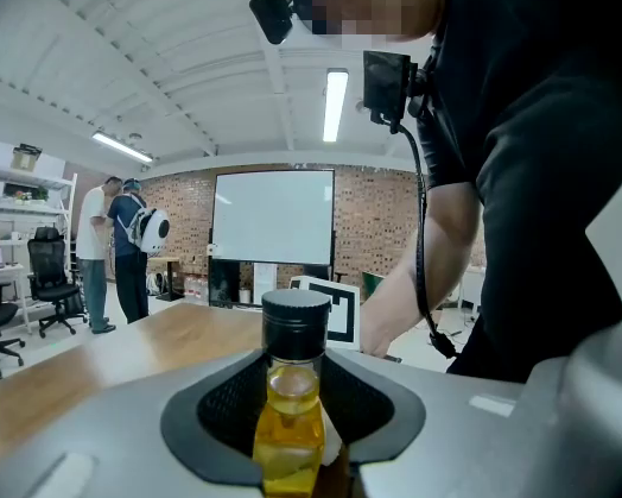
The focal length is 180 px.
Operator: If you stretched a string from the point at (232, 241) straight to the point at (327, 106), how long would it be?
Robot: 174 cm
Operator: What is the depth value of the point at (372, 138)?
Robot: 289 cm
Operator: How far is it from the point at (372, 138) over to the point at (344, 247)?
Robot: 200 cm
Operator: Quick one: depth of the point at (348, 390)?
Robot: 8 cm
Operator: depth from camera for the point at (312, 182)
Robot: 165 cm
Operator: Straight-line distance, the point at (312, 182) to the point at (262, 279)?
Robot: 166 cm
Operator: Given 700 cm, is the point at (262, 279) nearer the camera than that? Answer yes or no.
Robot: yes
